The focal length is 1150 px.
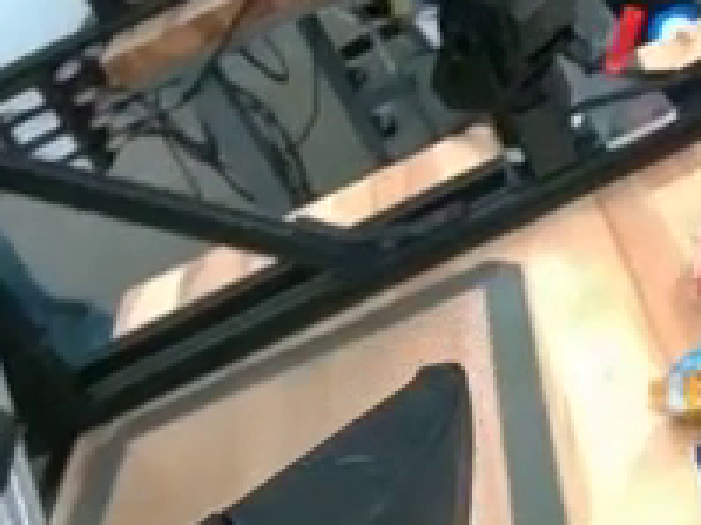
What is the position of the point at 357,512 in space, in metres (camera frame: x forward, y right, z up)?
(0.077, 0.001, -0.016)

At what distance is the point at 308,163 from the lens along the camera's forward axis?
90.41 inches

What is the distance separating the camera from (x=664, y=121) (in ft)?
2.348

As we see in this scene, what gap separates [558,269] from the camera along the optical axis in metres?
0.674

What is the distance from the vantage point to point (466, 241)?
2.447 feet

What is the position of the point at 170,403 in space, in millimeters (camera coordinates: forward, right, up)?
(784, -109, -89)

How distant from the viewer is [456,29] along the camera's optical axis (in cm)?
68.3

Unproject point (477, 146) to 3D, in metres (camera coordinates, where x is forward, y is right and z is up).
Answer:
(0.859, 0.096, 0.087)

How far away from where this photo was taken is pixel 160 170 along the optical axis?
6.626 feet

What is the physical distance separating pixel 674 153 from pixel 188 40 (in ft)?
3.783

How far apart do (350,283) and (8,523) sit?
0.789 ft

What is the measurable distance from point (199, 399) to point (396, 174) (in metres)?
0.237

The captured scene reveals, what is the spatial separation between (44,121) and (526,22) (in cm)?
141.0

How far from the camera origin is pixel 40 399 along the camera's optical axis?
2.621ft

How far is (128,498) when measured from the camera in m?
0.716

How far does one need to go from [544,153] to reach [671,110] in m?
0.088

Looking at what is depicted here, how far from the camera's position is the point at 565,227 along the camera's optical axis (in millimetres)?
710

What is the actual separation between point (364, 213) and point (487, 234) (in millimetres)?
147
